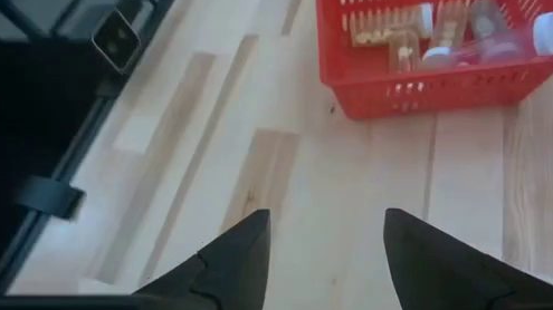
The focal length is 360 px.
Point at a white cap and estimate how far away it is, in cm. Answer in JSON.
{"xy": [550, 34], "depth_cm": 21.4}
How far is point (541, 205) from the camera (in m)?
0.228
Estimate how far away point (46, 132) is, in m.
0.353
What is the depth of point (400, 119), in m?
0.273
